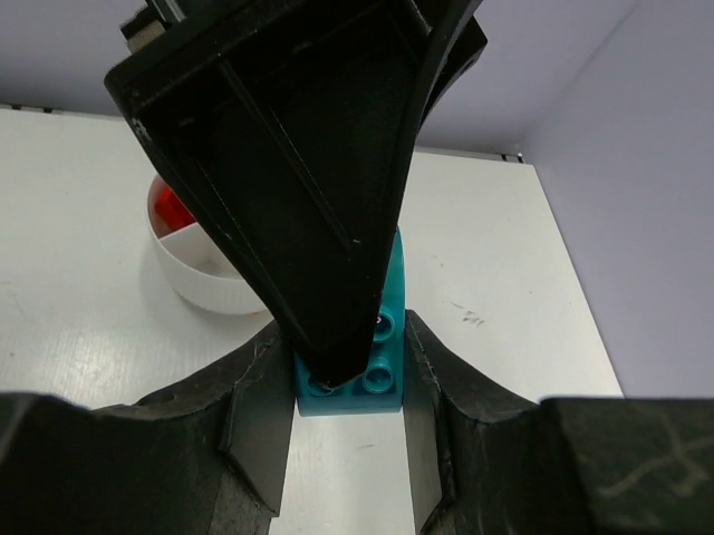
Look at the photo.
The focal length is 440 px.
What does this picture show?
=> It shows a gripper pinching a teal block-like piece over a white table, with a black mechanical part touching it from above and a white divided container behind.
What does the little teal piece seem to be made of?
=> It looks like it's made of plastic.
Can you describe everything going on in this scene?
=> Two dark gripper fingers reach in from the bottom and hold a teal, block-like piece with round hollows, while a large black mechanical part comes down from above and meets it. Behind them, a round white container with a divider and something red inside sits on a white table. Pale, lilac-grey walls or panels surround the tabletop.
For my depth test, please say which of the spot at pixel (462, 147) and the bowl near (213, 291) is the farther object.
=> the spot at pixel (462, 147)
